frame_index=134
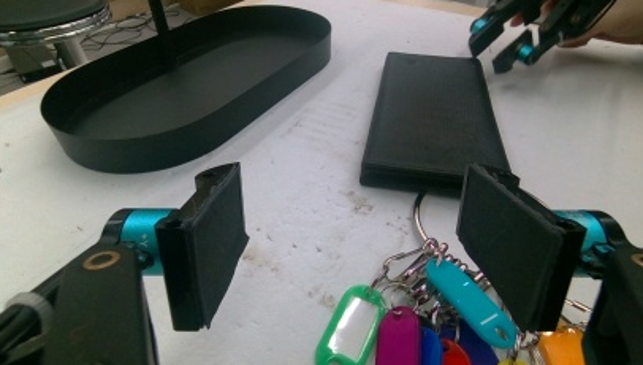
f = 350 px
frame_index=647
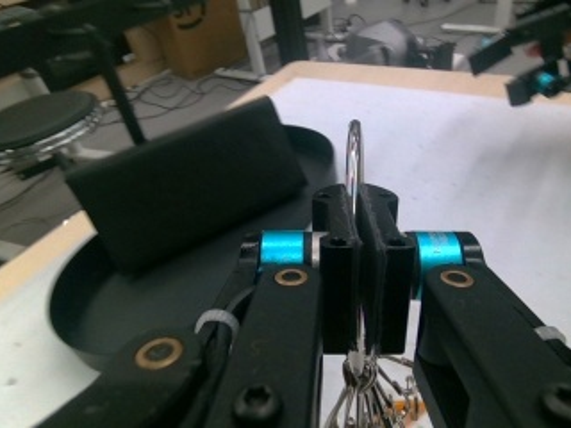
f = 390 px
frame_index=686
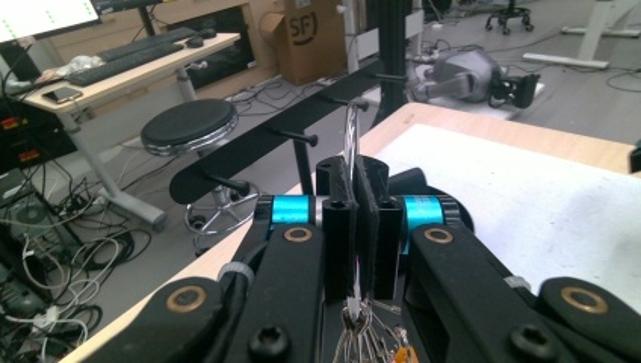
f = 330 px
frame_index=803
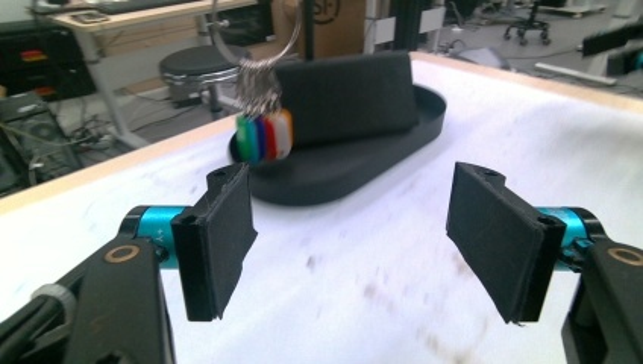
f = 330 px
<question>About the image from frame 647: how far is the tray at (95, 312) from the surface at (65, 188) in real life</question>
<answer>My estimate is 1.704 meters.</answer>
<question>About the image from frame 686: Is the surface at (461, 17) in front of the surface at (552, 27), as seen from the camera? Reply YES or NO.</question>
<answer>NO.</answer>
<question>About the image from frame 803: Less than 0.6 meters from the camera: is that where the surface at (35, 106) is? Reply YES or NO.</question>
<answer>NO.</answer>
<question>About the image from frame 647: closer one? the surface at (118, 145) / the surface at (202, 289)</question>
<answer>The surface at (202, 289), by the look of it.</answer>
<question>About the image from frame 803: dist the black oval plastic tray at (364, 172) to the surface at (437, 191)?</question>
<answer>Looks like 0.074 meters.</answer>
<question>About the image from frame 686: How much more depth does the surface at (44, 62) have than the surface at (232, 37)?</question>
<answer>It's 0.394 meters deeper.</answer>
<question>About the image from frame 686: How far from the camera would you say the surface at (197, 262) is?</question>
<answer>Roughly 0.432 meters from the viewpoint.</answer>
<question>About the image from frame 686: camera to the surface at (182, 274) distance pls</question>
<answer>Looks like 0.420 meters.</answer>
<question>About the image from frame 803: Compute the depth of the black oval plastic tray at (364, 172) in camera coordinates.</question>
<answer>Depth: 0.325 meters.</answer>
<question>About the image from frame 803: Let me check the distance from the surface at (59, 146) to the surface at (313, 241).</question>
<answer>Somewhere around 1.514 meters.</answer>
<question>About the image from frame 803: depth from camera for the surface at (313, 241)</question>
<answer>Roughly 0.276 meters from the viewpoint.</answer>
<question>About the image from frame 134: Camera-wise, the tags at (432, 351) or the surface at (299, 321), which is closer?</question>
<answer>I'd say the tags at (432, 351).</answer>
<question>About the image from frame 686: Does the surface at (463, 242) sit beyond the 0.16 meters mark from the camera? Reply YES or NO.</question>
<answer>NO.</answer>
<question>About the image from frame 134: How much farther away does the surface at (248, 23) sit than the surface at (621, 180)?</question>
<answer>The surface at (248, 23) sits 0.193 meters further back.</answer>
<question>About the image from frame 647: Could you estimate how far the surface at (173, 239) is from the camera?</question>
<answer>It's about 0.351 meters away.</answer>
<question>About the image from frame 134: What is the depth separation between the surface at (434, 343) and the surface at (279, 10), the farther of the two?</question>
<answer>It's 0.281 meters farther away.</answer>
